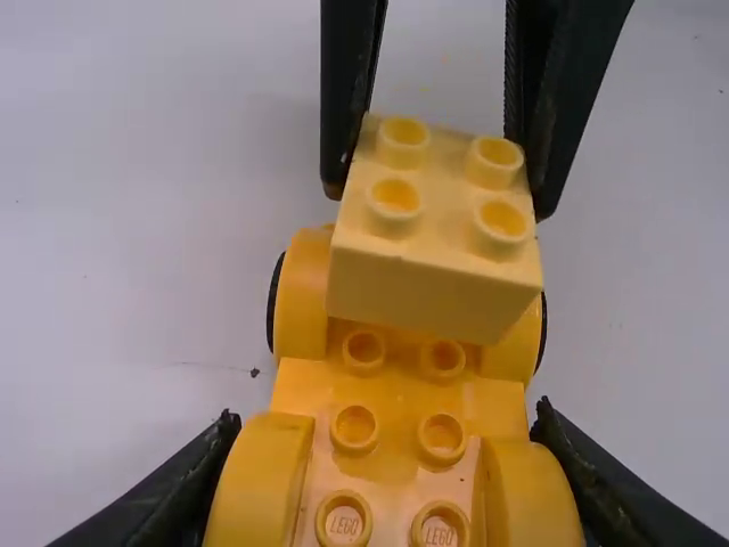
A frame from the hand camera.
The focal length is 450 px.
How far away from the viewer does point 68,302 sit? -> around 12.2 centimetres
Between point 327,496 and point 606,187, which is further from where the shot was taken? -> point 606,187
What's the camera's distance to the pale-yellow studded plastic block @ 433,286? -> around 7.0 centimetres
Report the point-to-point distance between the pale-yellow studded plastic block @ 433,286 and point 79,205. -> around 13.3 centimetres
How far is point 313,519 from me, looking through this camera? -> around 7.7 centimetres
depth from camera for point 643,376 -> around 11.7 centimetres
